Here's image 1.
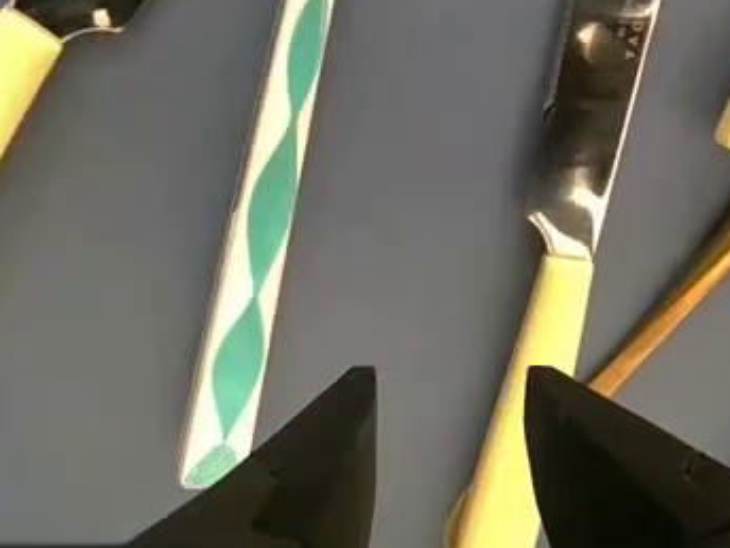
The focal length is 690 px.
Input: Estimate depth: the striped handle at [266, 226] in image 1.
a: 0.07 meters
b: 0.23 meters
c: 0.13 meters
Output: c: 0.13 meters
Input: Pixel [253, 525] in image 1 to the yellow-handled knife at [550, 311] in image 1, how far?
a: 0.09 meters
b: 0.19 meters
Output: a: 0.09 meters
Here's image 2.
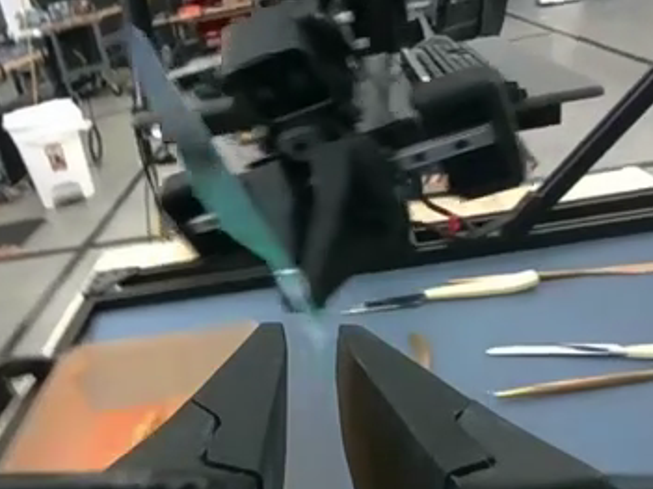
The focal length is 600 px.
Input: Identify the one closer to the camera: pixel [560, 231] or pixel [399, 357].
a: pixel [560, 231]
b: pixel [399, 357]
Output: b: pixel [399, 357]
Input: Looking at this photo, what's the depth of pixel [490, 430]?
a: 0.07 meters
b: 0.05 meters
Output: a: 0.07 meters
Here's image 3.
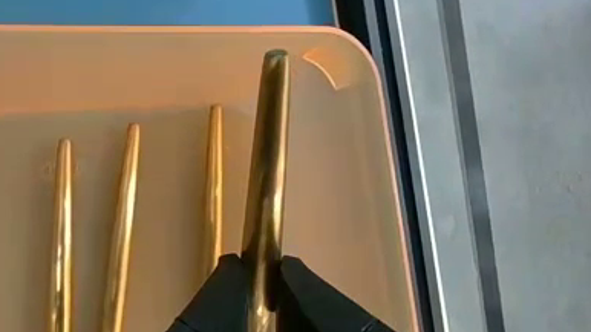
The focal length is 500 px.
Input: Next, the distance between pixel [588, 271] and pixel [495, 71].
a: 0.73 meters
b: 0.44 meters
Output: a: 0.73 meters
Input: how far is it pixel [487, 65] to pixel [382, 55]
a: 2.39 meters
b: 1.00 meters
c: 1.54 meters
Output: c: 1.54 meters
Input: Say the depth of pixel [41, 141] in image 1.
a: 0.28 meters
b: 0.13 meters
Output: b: 0.13 meters
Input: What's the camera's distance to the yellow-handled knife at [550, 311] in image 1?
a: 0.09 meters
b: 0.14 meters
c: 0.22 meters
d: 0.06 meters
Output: b: 0.14 meters
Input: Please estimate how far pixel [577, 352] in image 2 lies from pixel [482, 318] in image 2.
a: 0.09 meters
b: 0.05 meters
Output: a: 0.09 meters
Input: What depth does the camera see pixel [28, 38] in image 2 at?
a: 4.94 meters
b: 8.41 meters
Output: a: 4.94 meters
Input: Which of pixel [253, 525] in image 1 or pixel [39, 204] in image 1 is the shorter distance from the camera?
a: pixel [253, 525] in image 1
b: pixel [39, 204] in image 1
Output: a: pixel [253, 525] in image 1
